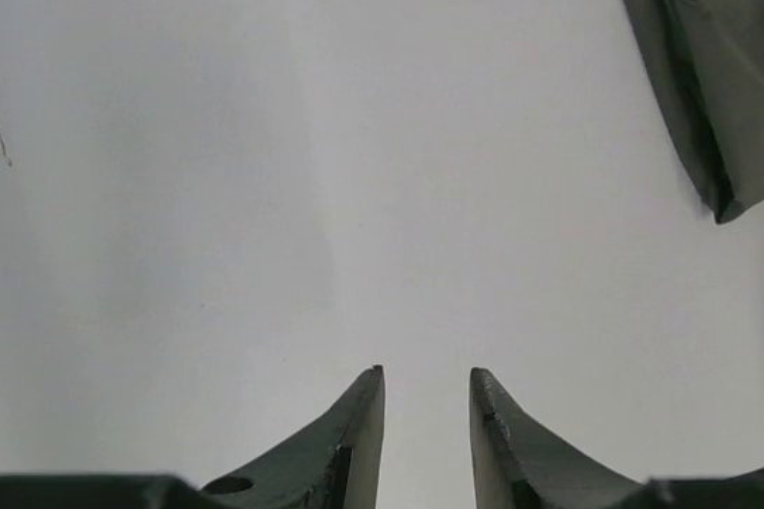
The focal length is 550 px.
the grey cloth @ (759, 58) left or right of hand	Right
the grey cloth along-axis offset from the jaw tips	30.3 cm
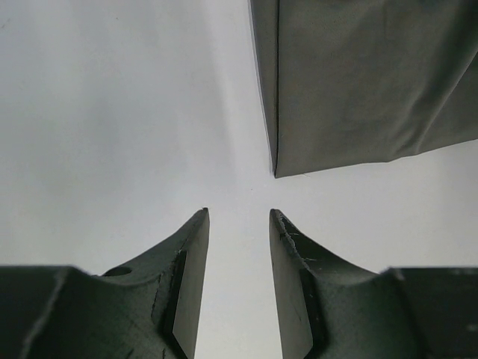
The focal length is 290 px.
the grey cloth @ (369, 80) left or right of hand	Right
the grey cloth along-axis offset from the jaw tips	12.7 cm
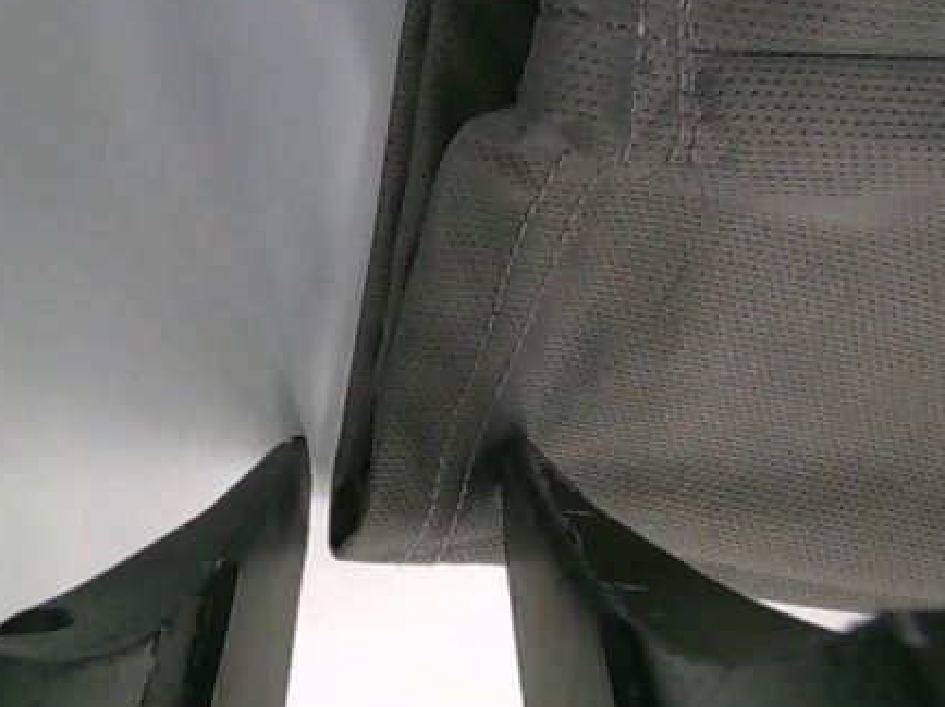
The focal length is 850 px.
the grey cloth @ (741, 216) left or right of hand	Right
the grey cloth along-axis offset from the jaw tips	1.4 cm
